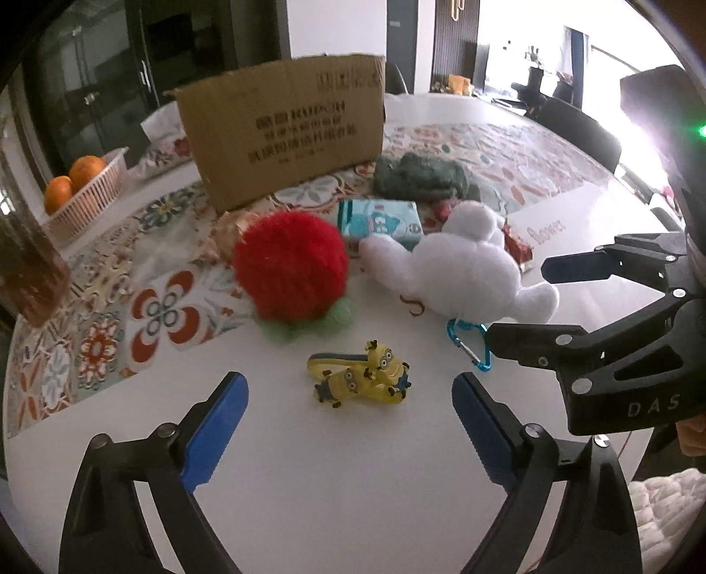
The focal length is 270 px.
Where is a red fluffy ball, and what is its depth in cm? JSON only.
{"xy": [291, 265], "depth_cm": 14.6}
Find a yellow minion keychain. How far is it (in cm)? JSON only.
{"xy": [362, 375], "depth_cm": 13.1}
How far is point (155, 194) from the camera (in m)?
0.33
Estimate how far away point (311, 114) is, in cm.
23.7
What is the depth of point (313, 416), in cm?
15.4
